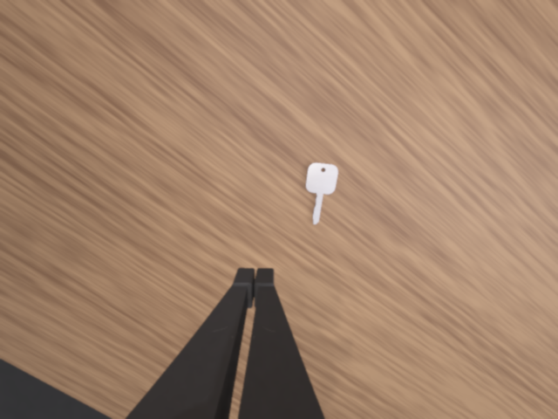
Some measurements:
The lateral offset of the key at <321, 184> from the gripper fingertips is 50mm right.
The approach-axis offset between the TCP and the key at <321, 184> is 93mm.
From the fingertips, the distance to the point at <299, 236> comes to 104mm.
The sideways correction needed to align the end effector with the point at <48, 10> is 167mm left.
Measured left/right from the fingertips, the point at <224, 226> sits 40mm left.
Along the tool axis, the point at <48, 10> sits beyond the tool tip by 106mm.
The forward distance from the fingertips along the gripper's pointing direction to the point at <224, 226> is 100mm.
